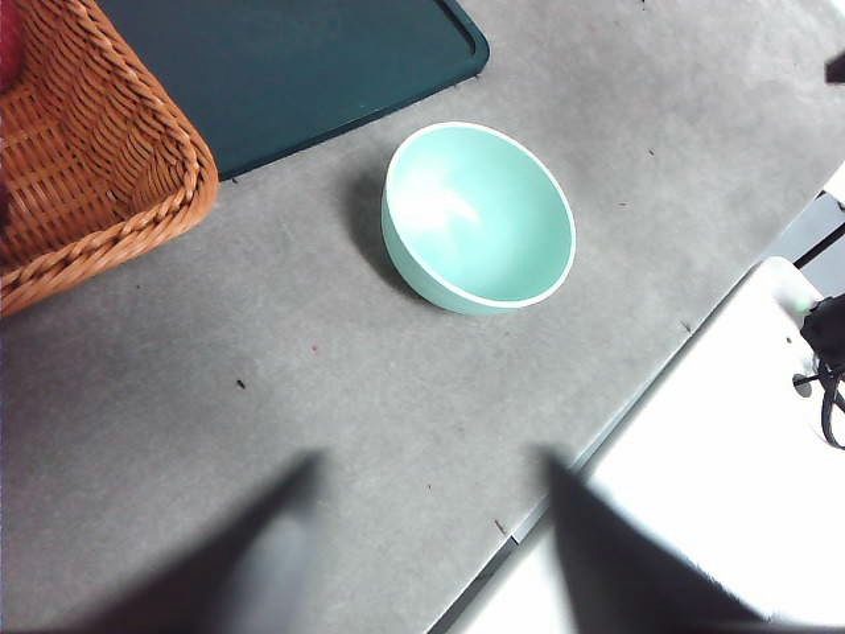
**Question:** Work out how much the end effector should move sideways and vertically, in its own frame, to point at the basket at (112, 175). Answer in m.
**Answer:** It's 0.162 meters left and 0.032 meters up in the gripper's frame.

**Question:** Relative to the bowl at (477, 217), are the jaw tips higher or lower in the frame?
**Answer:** The jaw tips are lower in the frame.

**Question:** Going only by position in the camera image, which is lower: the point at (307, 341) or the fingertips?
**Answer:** In the camera image, the fingertips appear lower than the point at (307, 341).

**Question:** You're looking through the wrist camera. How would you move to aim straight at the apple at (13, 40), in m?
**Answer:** Go 0.191 meters left and 0.095 meters up.

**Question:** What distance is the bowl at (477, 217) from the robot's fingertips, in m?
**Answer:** My estimate: 0.299 meters.

